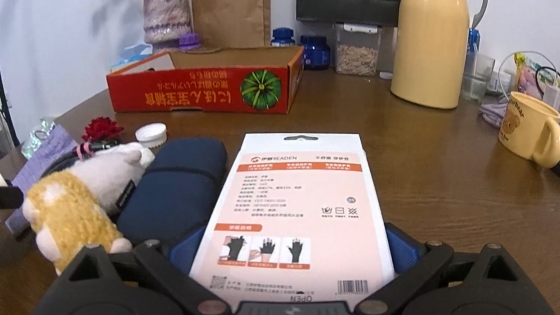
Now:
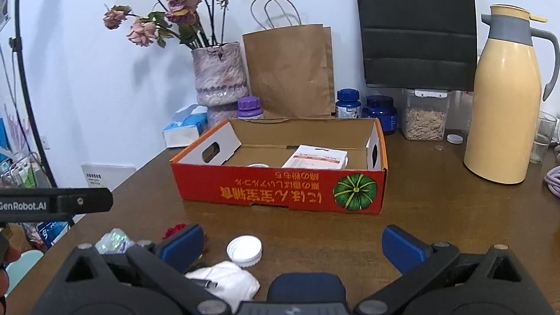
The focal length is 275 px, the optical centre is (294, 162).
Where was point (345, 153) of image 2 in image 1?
hidden
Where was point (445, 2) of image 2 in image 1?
out of view
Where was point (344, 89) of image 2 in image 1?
[279, 28]
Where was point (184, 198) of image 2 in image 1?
[115, 111]
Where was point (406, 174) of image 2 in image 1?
[326, 93]
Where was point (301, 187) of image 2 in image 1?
[212, 86]
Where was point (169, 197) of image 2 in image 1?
[105, 113]
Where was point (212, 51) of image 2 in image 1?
out of view
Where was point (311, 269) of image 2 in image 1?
hidden
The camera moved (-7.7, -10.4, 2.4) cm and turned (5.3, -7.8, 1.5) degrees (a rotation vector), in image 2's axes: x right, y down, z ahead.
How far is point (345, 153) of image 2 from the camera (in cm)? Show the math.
In image 1: hidden, so can't triangulate
Estimated depth: about 49.6 cm
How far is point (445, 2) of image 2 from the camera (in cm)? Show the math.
In image 1: out of view, so can't triangulate
Estimated depth: about 43.0 cm
